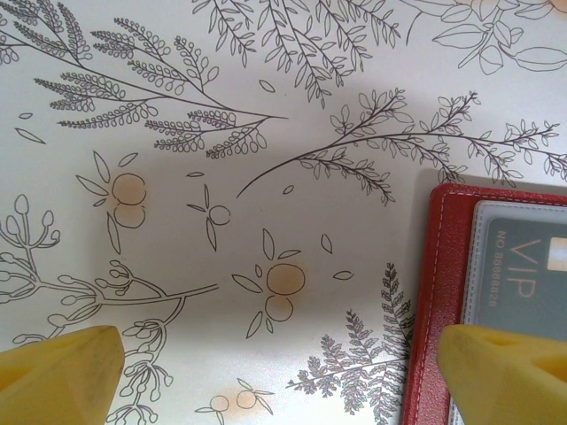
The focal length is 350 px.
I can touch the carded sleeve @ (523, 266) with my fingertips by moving 8 centimetres to the right, 1 centimetre up and 2 centimetres forward.
